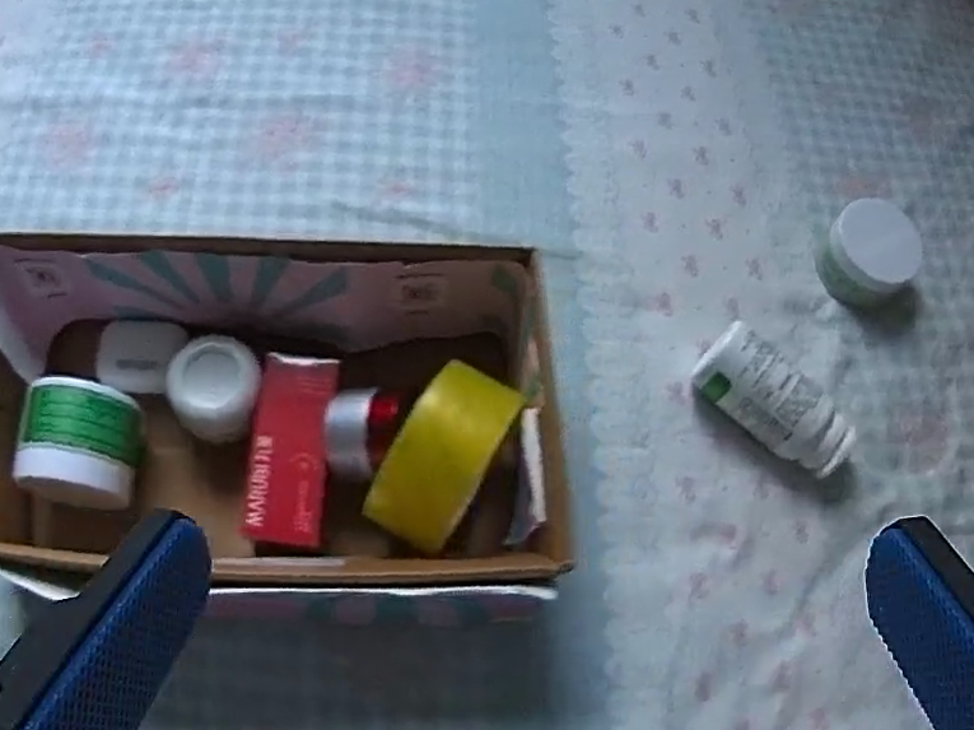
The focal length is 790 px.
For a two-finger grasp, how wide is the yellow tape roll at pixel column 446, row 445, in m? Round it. Just about 0.04 meters.
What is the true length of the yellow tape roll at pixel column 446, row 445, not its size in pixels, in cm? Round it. 9 centimeters, roughly.
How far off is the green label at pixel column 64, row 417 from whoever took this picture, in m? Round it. Roughly 0.34 meters from the viewpoint.
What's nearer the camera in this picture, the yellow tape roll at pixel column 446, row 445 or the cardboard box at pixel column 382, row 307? Closer: the yellow tape roll
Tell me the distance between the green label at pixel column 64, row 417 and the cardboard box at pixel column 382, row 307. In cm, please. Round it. It comes to 19 centimeters.
